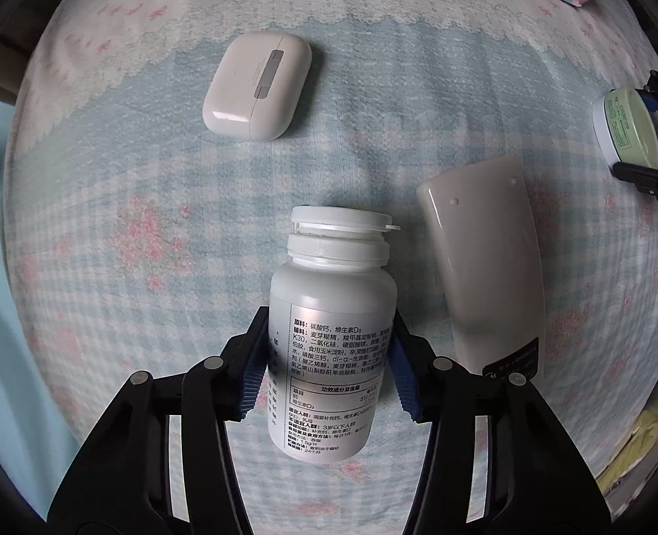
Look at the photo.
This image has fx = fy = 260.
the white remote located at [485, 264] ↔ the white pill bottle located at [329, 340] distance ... 7.2 centimeters.
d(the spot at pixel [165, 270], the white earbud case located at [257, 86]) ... 9.4 centimeters.
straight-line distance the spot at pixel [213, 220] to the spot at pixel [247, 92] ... 5.6 centimeters.
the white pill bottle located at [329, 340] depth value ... 7.6 centimeters.
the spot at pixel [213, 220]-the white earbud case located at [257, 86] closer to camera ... The white earbud case located at [257, 86].
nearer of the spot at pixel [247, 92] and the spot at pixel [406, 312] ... The spot at pixel [247, 92].
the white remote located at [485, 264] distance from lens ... 9.6 centimeters.
